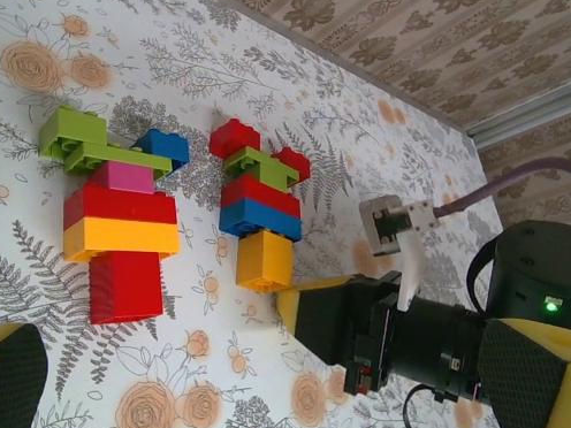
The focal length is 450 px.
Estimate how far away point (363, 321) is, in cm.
31.5
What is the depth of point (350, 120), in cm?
57.8
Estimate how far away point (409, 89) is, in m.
0.769
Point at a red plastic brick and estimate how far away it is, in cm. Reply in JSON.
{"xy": [124, 276], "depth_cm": 26.1}
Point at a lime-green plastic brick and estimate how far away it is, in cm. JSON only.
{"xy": [70, 127], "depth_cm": 27.2}
